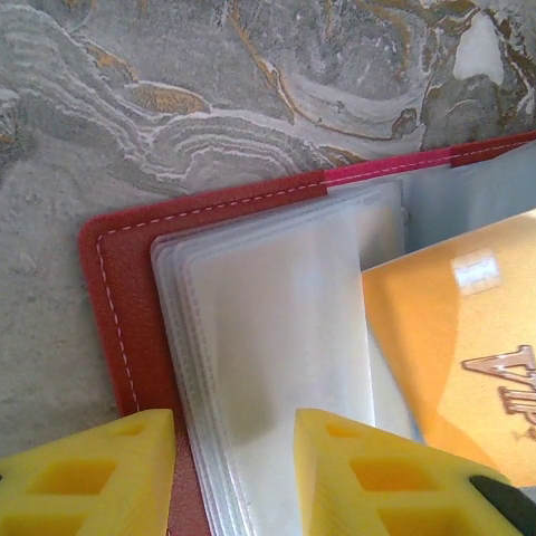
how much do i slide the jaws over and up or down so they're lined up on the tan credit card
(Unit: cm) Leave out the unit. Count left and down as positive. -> -5.2, -2.2
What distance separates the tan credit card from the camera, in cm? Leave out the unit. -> 9.3
